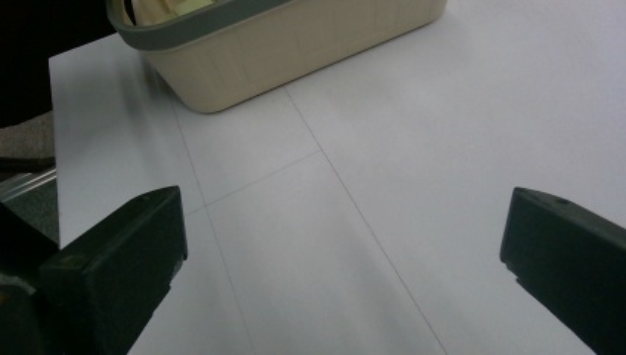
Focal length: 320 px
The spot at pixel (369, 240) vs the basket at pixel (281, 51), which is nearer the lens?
Of the spot at pixel (369, 240) and the basket at pixel (281, 51), the one in front from the camera's view is the spot at pixel (369, 240).

